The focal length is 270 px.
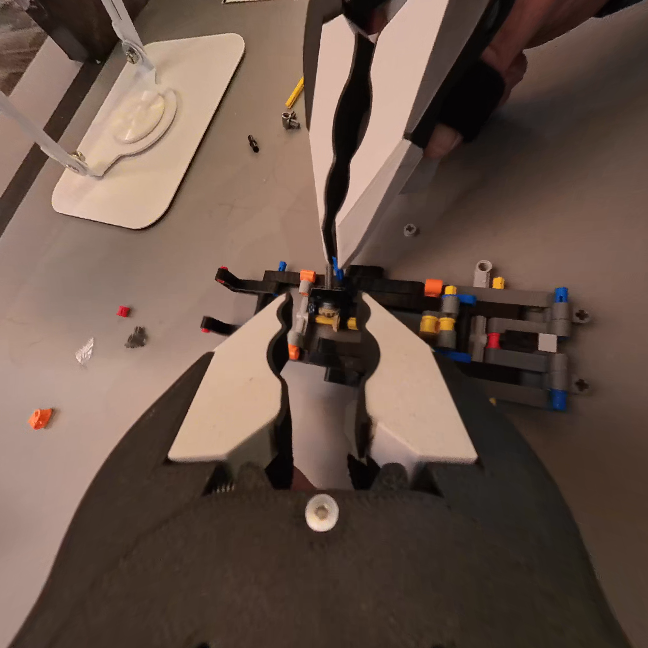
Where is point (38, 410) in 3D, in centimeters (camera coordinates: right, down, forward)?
(-21.9, 6.7, 20.9)

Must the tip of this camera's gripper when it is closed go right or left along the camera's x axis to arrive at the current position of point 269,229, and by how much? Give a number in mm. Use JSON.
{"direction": "left", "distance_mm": 41}

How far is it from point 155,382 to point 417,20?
23.6 cm

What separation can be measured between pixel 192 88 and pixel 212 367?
12.79 inches

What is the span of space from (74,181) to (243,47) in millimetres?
220

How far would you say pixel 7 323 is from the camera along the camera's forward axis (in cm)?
26.1

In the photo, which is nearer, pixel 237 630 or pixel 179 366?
pixel 237 630

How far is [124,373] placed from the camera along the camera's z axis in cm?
20.7

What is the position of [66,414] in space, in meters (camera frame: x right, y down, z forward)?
(-0.200, 0.071, 0.212)

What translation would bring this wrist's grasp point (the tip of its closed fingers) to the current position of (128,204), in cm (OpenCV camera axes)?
(-18.2, -9.6, 10.1)

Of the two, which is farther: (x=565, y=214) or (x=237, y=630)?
(x=565, y=214)

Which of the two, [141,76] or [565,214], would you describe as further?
[141,76]

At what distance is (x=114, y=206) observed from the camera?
25.7 cm

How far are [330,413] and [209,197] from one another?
0.203 m

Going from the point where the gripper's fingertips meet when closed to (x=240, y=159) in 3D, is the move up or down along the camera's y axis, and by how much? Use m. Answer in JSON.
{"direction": "up", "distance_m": 0.126}

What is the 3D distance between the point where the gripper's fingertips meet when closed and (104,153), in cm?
30.3

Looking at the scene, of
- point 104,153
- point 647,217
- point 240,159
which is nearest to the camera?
point 647,217

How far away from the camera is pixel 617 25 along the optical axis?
0.170m

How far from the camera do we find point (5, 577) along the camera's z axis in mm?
189

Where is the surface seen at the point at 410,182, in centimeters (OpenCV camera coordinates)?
(4.4, -7.2, 13.8)

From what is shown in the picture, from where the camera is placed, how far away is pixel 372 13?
0.116 metres

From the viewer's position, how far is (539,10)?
0.317ft

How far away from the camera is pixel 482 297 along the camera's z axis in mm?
142

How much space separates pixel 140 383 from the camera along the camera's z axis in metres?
0.200

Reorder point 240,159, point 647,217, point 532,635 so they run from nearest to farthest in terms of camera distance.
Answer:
1. point 532,635
2. point 647,217
3. point 240,159

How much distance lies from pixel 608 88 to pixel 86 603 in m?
0.299

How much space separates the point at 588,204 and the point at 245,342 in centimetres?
19.4
